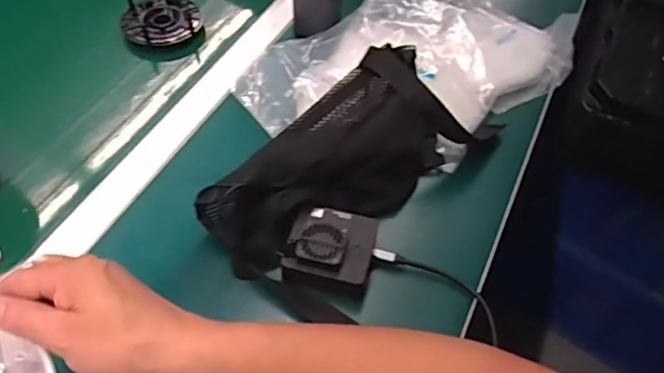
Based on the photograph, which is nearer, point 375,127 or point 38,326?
point 38,326

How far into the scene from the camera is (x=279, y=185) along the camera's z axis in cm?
50.1

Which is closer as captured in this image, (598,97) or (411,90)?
(411,90)

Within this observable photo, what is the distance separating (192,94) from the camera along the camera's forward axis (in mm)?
646

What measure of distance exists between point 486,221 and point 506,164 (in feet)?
0.211

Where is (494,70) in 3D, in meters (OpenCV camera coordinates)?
(0.185, -0.132, 0.633)

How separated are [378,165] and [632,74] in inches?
16.44

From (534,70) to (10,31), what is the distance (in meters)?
0.719

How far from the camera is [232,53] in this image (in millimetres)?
676

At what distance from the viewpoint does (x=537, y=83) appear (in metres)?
0.642

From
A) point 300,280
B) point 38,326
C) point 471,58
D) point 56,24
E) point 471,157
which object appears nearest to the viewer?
point 38,326

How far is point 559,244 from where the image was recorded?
101.1cm

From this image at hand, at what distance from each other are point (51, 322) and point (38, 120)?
1.851 ft

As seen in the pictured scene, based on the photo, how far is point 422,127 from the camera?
0.545 meters

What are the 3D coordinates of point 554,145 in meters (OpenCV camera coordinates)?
(0.328, -0.061, 0.820)

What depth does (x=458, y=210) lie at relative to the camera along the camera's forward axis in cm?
56.7

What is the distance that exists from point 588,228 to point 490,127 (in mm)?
437

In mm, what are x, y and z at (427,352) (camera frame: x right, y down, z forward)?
(62, 108, 360)

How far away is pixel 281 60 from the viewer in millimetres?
652

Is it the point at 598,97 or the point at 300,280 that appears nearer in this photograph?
the point at 300,280

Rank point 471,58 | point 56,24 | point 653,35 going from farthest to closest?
point 56,24, point 653,35, point 471,58

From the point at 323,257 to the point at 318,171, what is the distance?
3.13 inches

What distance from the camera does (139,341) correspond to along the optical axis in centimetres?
32.9
